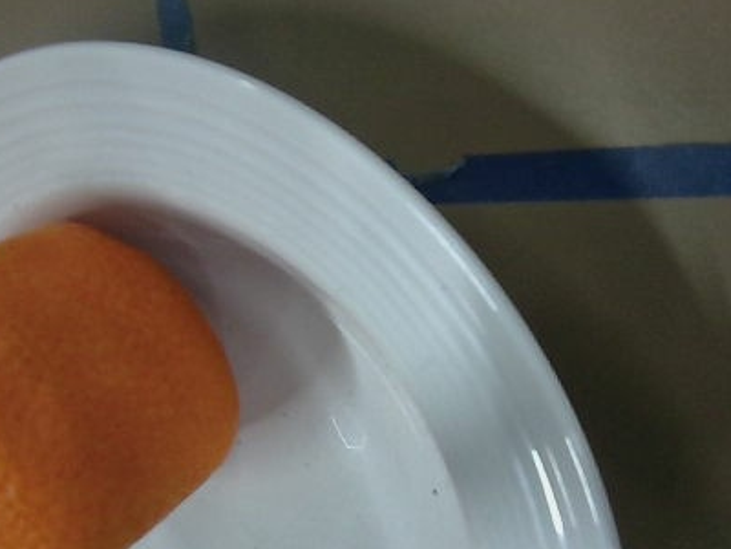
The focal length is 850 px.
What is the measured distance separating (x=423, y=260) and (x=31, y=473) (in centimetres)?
8.2

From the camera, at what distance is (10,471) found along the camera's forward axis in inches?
6.37

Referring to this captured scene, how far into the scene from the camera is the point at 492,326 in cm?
14.6

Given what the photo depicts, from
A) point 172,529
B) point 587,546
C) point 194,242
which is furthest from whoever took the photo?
point 172,529

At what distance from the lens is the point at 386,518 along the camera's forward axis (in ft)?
0.658

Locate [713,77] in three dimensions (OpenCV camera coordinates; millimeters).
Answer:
(61, -35, 145)

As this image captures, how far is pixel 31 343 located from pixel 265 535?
0.086 meters

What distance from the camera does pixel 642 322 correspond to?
16.1cm

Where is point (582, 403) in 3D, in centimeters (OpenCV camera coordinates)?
(4.5, 2.7, 17.2)

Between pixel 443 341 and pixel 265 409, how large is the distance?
7.2cm

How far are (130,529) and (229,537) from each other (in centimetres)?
6.0

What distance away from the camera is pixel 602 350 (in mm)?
167

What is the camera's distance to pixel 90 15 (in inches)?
8.48

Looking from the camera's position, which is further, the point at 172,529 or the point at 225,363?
the point at 172,529

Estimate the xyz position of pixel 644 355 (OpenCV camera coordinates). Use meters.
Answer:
(0.055, 0.016, 0.163)

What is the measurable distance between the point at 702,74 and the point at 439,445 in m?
0.084

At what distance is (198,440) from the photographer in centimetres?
18.3

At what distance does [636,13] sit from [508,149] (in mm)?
35

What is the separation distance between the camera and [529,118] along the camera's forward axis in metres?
0.164

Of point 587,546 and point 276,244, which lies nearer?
point 587,546

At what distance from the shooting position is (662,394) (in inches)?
6.41

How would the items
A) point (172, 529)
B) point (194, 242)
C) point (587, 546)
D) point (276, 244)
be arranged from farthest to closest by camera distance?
1. point (172, 529)
2. point (194, 242)
3. point (276, 244)
4. point (587, 546)

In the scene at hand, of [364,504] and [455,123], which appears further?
[364,504]
